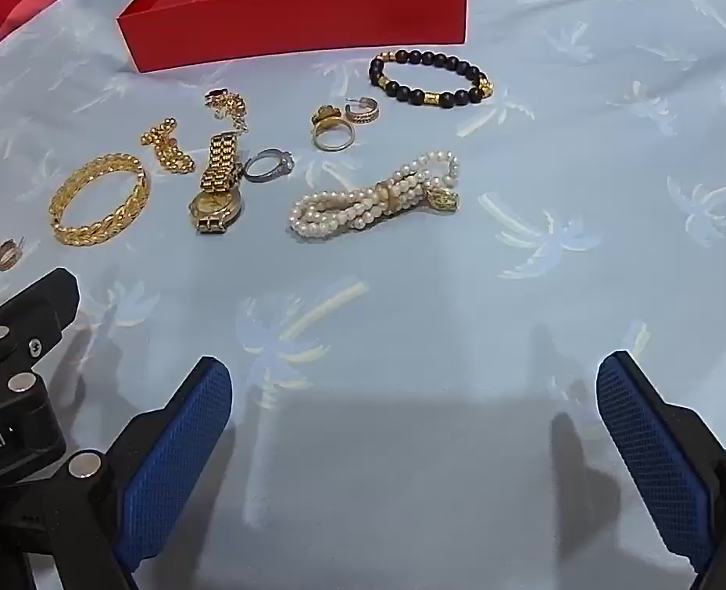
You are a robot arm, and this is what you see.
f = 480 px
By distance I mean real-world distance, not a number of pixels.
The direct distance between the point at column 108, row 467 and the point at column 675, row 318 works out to 170 millimetres.
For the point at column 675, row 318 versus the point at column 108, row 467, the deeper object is the point at column 675, row 318.
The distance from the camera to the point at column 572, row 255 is 168 millimetres.
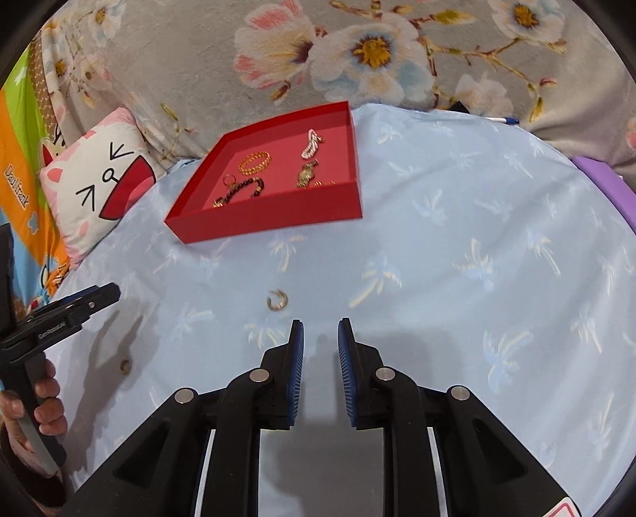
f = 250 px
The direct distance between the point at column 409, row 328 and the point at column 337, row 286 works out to 68 millimetres.
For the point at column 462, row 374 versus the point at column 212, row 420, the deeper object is the point at column 462, row 374.
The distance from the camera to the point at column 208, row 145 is 528 millimetres.
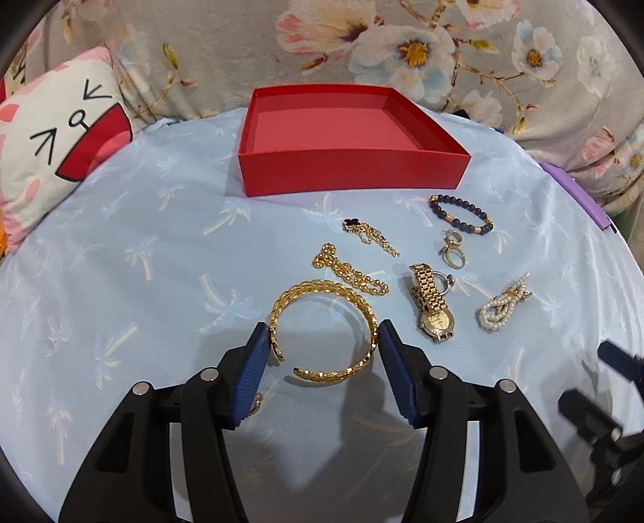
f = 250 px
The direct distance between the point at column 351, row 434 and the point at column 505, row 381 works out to 75 millimetres.
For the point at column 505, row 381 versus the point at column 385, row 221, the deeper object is the point at column 385, row 221.
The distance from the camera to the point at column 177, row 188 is 239 millimetres.
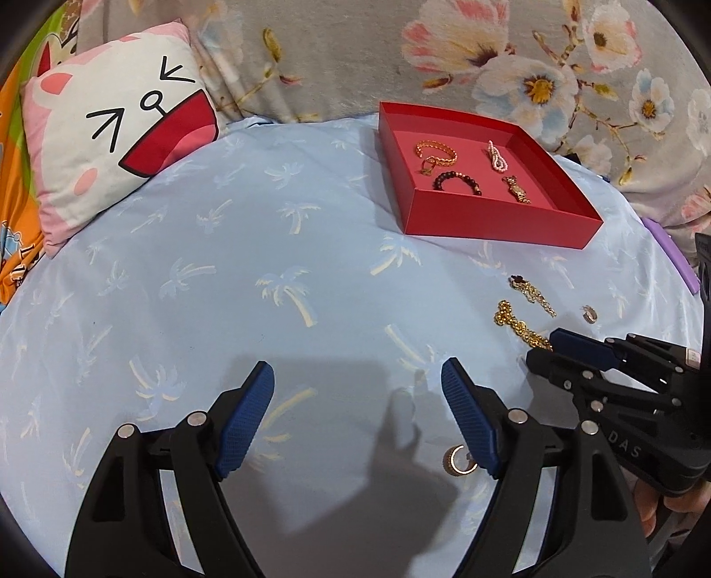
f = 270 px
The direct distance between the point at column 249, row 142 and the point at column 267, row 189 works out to 125 millimetres.
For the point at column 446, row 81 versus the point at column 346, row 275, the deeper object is the point at column 446, row 81.
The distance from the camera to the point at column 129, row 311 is 158 millimetres.
